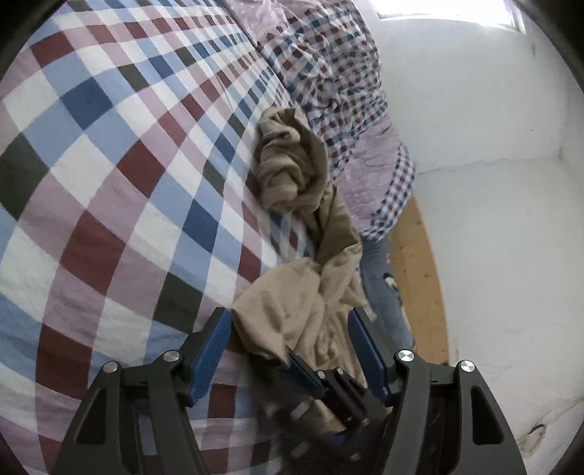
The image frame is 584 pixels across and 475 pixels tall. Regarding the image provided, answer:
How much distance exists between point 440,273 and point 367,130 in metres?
0.866

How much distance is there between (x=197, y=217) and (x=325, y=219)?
24.0cm

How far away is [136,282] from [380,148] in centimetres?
99.6

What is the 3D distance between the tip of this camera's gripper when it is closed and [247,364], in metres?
0.051

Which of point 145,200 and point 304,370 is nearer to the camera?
point 145,200

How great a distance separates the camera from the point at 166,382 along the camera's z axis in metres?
0.062

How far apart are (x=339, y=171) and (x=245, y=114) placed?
1.826ft

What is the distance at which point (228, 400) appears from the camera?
0.119 metres

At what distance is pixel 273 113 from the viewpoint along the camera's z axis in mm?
267

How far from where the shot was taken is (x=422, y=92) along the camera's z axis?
2.895 ft

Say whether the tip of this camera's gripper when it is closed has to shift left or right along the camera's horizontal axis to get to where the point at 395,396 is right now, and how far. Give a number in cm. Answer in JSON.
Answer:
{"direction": "right", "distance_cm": 3.7}

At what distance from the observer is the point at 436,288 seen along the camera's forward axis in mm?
1015

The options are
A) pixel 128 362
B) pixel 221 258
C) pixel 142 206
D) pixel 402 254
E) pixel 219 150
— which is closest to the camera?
pixel 128 362

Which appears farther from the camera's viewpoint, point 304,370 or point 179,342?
point 304,370

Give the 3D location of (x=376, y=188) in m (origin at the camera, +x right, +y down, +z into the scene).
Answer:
(0.351, -0.255, 0.813)

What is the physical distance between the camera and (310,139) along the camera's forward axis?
0.746ft

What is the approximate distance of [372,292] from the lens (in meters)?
0.861

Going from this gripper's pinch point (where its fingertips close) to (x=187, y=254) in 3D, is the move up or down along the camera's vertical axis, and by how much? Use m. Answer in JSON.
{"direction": "up", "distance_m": 0.034}

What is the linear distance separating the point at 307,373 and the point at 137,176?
0.163 meters

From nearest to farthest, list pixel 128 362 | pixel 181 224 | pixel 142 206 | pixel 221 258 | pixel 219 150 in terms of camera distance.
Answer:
pixel 128 362, pixel 142 206, pixel 181 224, pixel 221 258, pixel 219 150

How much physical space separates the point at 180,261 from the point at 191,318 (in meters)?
0.030

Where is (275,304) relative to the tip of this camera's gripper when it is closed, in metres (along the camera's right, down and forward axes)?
(-0.008, 0.002, 0.029)

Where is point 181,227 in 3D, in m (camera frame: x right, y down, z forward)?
(-0.057, -0.014, 0.112)

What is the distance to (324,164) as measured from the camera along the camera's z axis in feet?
0.731

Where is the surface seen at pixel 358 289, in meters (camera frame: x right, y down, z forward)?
(0.168, 0.086, 0.506)

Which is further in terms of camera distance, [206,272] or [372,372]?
[206,272]

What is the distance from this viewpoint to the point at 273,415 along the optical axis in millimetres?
150
